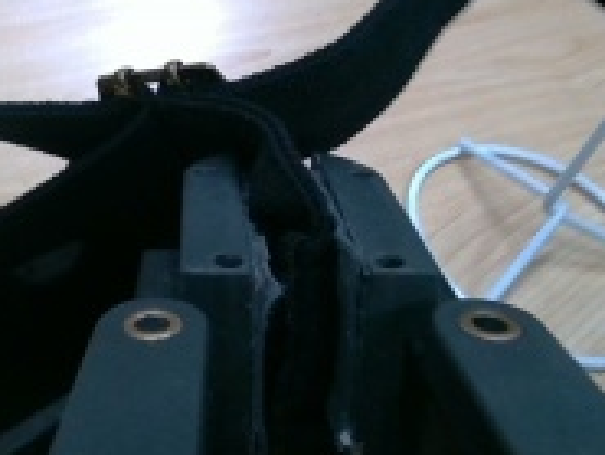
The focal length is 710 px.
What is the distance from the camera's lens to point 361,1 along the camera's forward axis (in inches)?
19.29

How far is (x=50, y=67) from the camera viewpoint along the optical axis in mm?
356

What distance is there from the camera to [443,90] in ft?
1.46

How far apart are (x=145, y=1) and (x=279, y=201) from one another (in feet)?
1.18

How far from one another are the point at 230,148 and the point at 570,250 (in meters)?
0.31

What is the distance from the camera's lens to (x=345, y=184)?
99 millimetres

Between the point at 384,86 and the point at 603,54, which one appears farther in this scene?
the point at 603,54

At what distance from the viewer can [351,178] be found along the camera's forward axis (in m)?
0.10

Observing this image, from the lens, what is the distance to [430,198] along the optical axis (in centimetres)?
37.7

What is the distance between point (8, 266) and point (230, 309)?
0.07 metres

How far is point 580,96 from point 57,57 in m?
0.33

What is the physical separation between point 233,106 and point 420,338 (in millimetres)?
51

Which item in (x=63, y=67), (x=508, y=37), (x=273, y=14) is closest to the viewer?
(x=63, y=67)

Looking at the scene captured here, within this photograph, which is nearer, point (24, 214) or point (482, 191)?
point (24, 214)

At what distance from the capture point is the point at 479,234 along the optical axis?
370mm

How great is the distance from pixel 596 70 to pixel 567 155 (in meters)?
0.11

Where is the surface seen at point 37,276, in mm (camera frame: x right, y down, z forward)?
(-51, 10, 132)

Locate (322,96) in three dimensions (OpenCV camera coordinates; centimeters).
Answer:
(0.3, -2.2, 12.0)

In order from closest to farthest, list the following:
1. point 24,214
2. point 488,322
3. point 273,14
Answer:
point 488,322 → point 24,214 → point 273,14

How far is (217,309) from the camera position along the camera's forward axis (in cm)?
7.9

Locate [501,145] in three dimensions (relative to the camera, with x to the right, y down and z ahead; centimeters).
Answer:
(11.2, -4.8, 42.5)

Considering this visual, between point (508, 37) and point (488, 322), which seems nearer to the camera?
point (488, 322)

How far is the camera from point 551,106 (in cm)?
46.8
